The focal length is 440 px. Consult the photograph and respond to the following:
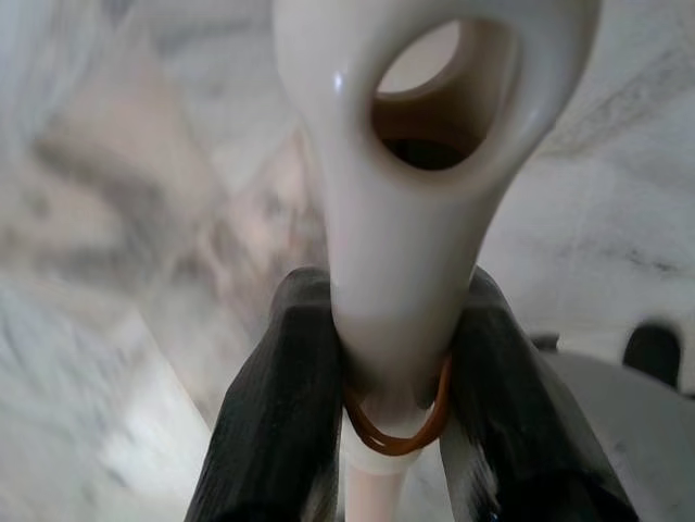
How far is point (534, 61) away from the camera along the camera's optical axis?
2.72 inches

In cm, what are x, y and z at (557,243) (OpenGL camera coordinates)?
(29.4, 2.5, -63.2)

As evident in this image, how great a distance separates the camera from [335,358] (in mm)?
65

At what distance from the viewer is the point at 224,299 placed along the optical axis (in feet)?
2.339

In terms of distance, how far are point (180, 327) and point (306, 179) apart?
1.058ft

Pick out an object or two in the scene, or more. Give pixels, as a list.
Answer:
- white plastic handle [422, 216]

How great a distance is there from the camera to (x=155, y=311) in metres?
0.743

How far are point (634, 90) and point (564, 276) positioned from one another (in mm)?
278

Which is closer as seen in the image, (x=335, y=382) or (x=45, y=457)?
(x=335, y=382)

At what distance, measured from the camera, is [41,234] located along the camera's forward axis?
814mm

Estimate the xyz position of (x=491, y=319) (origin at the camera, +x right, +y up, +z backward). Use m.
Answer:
(0.022, -0.009, -0.071)

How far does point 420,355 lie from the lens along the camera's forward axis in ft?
0.228

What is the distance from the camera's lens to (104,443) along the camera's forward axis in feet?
2.633

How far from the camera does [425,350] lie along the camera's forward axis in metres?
0.069

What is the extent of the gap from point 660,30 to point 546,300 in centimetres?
40.5

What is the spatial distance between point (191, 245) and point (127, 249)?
126mm

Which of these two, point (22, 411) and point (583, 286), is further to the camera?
point (22, 411)
